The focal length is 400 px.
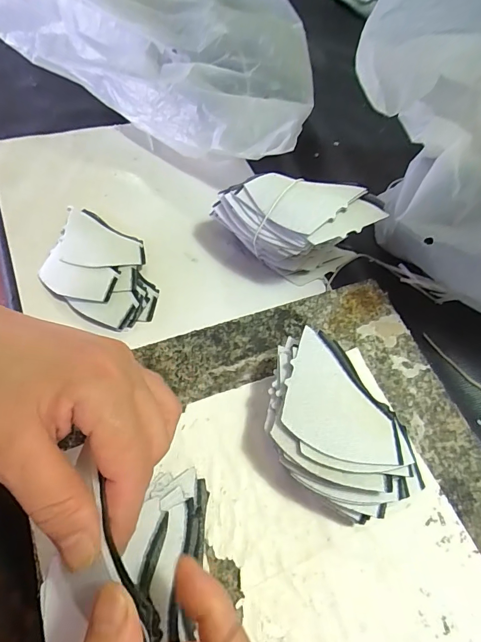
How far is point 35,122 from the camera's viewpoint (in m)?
0.454

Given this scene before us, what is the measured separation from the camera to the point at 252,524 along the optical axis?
0.816 ft

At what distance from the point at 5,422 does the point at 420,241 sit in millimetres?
296

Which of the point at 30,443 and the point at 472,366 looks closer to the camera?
the point at 30,443

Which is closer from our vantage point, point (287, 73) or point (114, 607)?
point (114, 607)

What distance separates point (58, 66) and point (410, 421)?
0.534 metres

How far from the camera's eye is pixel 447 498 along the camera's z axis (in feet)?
0.875

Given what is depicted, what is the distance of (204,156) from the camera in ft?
1.359

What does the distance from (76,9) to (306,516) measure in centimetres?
54.2

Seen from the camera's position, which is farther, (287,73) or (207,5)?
(207,5)

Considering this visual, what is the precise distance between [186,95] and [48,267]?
21.3cm

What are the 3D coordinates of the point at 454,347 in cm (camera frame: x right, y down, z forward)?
(19.3, 2.4, 35.6)

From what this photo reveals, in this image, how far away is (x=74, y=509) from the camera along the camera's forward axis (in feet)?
0.537

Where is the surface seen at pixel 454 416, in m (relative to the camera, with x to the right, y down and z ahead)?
(0.159, 0.071, 0.294)

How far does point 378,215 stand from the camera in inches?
12.45

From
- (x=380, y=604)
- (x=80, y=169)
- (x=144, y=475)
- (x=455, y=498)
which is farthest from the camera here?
(x=80, y=169)

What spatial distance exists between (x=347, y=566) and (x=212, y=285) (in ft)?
0.787

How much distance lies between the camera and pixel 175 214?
1.329 feet

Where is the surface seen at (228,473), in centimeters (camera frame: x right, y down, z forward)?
(-0.8, 10.1, 26.3)

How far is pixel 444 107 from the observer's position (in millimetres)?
343

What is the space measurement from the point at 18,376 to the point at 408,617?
0.828ft

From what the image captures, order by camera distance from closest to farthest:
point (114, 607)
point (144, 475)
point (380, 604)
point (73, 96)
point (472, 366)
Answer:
1. point (114, 607)
2. point (144, 475)
3. point (380, 604)
4. point (472, 366)
5. point (73, 96)

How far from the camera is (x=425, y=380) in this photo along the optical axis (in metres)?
0.306
